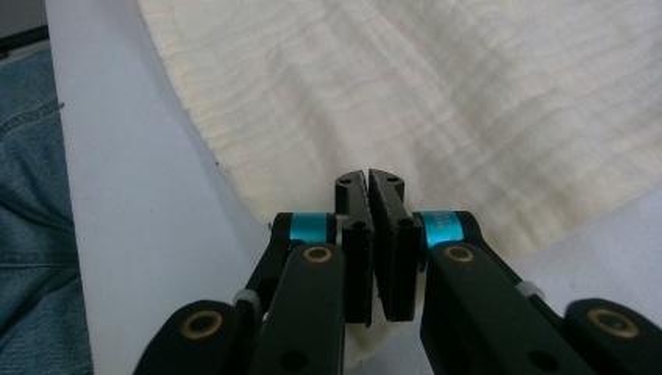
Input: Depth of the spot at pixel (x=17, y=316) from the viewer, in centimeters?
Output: I'd say 20.2 cm.
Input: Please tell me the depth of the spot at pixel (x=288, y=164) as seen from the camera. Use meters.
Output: 0.110 m from the camera.
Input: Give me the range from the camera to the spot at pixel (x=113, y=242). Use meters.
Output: Approximately 0.115 m.
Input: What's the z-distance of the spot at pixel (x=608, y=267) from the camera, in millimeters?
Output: About 97 mm.
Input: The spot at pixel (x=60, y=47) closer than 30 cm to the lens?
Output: Yes.
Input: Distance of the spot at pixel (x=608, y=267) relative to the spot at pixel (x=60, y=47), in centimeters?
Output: About 24.3 cm.
